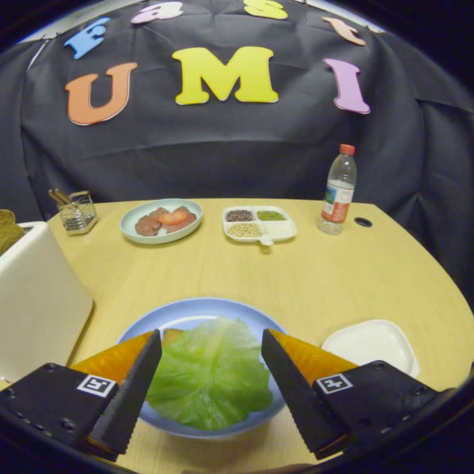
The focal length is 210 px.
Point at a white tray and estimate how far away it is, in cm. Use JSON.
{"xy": [279, 229], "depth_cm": 45.3}
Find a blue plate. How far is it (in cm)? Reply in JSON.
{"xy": [185, 313], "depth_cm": 26.5}
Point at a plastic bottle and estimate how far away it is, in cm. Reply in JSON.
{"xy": [343, 168], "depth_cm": 36.1}
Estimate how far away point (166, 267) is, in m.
0.373
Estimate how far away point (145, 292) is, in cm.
31.5
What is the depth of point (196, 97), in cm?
56.8
